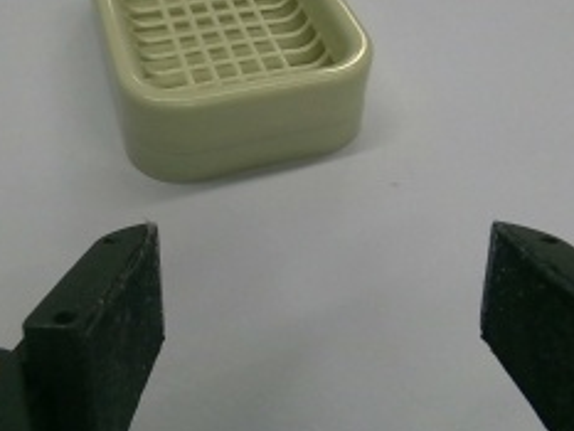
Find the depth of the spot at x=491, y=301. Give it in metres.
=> 0.101 m.
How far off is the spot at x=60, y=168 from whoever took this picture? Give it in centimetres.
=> 18.0 cm.
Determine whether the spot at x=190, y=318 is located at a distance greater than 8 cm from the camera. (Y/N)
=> Y.
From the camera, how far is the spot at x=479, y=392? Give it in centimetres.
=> 14.5 cm.
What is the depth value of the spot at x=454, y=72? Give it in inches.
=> 8.9 in.
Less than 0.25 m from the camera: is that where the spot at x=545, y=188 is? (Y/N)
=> Y.
